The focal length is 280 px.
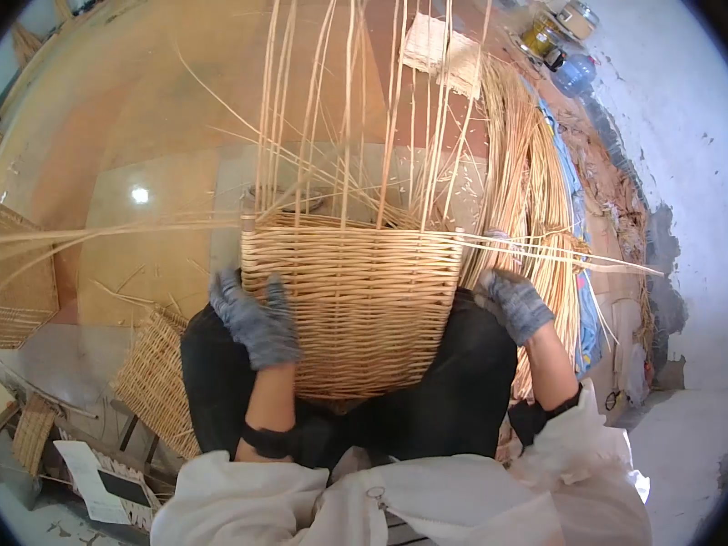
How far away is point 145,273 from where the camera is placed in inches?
25.36

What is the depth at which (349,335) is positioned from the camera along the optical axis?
41.4 centimetres

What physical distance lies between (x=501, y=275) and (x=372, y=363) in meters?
0.240

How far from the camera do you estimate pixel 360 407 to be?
1.592 feet

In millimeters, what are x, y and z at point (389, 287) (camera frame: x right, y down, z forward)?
(38, 20, 407)

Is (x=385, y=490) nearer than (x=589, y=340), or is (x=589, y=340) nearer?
(x=385, y=490)

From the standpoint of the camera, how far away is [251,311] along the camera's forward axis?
0.290 m

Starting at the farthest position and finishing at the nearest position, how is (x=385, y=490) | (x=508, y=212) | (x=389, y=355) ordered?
(x=508, y=212)
(x=389, y=355)
(x=385, y=490)

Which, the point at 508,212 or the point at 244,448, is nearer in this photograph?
the point at 244,448

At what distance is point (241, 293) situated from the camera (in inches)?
11.80

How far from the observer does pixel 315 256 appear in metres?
0.371

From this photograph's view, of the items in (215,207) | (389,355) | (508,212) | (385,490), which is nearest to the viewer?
(385,490)

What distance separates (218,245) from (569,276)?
1.115m

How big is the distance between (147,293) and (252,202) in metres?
0.420

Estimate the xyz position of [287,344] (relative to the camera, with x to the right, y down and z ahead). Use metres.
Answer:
(-0.086, 0.081, 0.301)

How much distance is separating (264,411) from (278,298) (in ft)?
0.438

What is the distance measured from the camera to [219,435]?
0.268 metres

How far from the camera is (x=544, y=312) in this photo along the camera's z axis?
0.281 meters

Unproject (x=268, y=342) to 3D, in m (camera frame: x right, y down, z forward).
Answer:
(-0.104, 0.075, 0.287)

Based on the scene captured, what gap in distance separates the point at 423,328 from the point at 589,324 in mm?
859

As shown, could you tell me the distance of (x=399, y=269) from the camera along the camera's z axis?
15.71 inches

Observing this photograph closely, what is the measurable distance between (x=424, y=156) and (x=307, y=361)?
782 mm
